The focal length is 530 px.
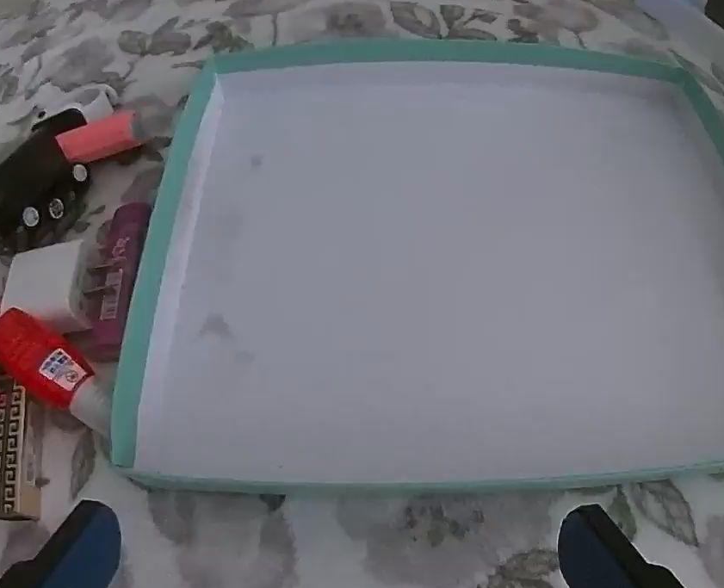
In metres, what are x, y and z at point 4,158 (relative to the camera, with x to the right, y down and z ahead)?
(-0.172, -0.071, 0.211)

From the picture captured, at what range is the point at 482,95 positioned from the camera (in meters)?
0.289

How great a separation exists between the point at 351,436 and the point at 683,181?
228 mm

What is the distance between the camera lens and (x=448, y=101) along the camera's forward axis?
0.288 metres

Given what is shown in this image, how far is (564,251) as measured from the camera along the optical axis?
0.762 ft

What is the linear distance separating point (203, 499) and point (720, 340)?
237mm

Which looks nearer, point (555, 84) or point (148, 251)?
point (148, 251)

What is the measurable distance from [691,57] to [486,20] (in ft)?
0.545

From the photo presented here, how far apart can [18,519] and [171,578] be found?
7.7cm

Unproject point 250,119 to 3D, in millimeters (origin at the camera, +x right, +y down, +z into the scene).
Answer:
(-62, -101, 289)

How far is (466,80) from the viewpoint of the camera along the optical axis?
293 millimetres

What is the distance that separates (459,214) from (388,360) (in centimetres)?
8.1

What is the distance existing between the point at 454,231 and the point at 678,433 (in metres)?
0.134

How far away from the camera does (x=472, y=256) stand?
0.764 ft

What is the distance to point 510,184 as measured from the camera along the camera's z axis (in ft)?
0.833

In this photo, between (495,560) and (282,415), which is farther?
(282,415)

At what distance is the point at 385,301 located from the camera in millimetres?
224

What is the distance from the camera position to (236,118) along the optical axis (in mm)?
291

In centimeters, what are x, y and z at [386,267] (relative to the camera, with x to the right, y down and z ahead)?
(1.1, -1.2, 23.2)

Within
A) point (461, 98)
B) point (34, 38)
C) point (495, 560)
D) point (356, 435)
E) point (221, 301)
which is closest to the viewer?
point (495, 560)

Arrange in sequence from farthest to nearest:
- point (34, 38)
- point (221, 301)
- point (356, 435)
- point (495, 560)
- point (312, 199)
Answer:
point (34, 38)
point (312, 199)
point (221, 301)
point (356, 435)
point (495, 560)

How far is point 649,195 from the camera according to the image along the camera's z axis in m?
0.249

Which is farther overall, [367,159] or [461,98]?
[461,98]
